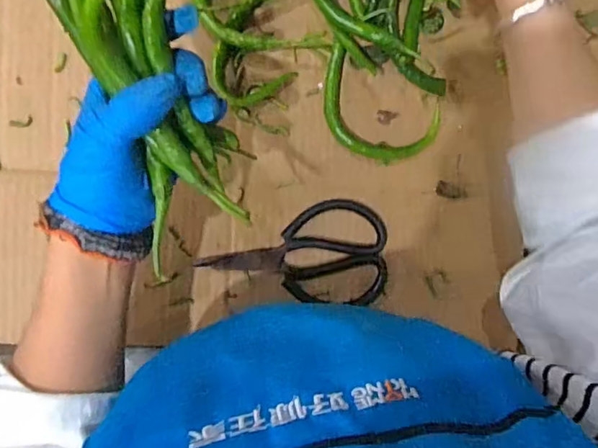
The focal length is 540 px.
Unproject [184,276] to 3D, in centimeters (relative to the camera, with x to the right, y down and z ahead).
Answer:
(-10.2, 4.7, 48.0)

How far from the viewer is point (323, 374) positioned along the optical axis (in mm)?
298

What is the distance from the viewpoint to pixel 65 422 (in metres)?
0.336

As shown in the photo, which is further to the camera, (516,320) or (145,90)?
(516,320)

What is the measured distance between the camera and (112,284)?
1.154ft

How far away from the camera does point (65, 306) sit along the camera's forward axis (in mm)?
343

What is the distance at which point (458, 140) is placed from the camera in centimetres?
50.3

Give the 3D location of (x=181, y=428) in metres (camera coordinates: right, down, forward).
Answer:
(-0.060, 0.105, 0.276)

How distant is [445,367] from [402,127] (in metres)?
0.264

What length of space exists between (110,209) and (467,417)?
0.229m

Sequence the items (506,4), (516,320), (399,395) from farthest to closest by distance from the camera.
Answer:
(516,320)
(506,4)
(399,395)

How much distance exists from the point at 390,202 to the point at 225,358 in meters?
0.236

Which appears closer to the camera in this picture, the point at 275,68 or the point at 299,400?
the point at 299,400

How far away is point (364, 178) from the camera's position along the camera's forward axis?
0.492m

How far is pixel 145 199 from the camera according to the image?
33.6 cm

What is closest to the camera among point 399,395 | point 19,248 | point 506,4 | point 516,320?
point 399,395

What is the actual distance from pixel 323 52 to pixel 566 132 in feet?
0.724

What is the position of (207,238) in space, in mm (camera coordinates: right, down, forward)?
(-81, 13, 481)

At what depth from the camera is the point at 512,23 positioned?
1.144 feet

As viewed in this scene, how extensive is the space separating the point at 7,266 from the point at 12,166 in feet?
0.278

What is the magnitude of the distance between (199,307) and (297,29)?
26.2 centimetres

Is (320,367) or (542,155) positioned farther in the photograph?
(542,155)

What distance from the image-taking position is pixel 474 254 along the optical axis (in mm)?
513
